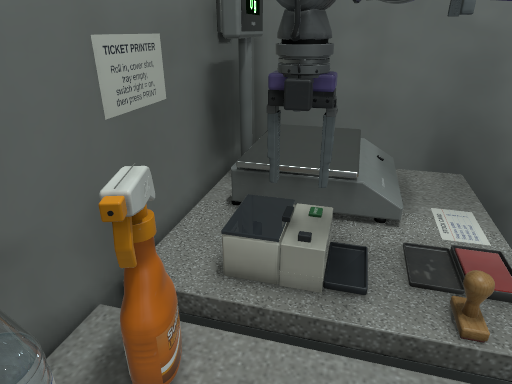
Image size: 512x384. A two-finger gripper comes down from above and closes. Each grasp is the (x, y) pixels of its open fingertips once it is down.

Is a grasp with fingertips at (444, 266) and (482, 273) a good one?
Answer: No

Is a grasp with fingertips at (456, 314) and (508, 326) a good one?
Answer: No

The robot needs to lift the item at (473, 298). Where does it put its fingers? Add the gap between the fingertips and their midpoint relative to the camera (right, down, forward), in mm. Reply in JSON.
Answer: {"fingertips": [[450, 290], [498, 296]], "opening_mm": 52, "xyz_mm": [260, 121, 430]}

